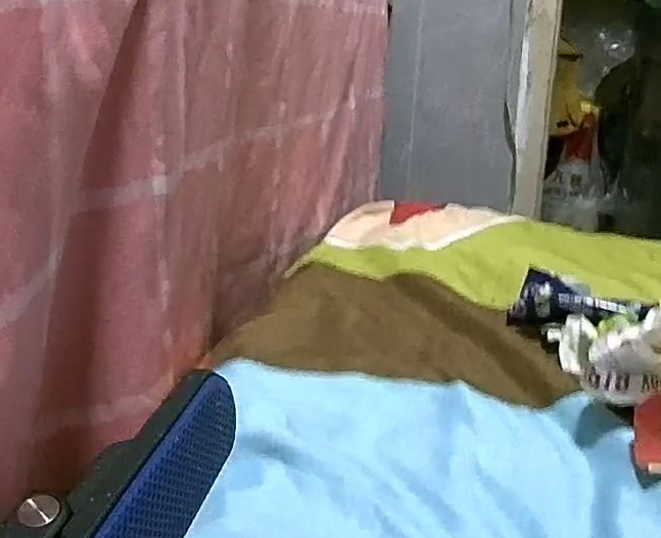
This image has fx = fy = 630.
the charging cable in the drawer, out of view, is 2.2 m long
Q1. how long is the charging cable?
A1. 2.2 m long

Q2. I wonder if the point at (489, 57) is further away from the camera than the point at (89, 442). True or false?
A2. True

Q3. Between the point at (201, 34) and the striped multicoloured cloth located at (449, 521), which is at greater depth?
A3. point at (201, 34)

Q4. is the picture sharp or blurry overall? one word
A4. blurry

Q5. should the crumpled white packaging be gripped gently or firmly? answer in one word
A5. gently

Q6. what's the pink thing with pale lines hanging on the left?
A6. it's a hanging cloth that looks like a curtain.

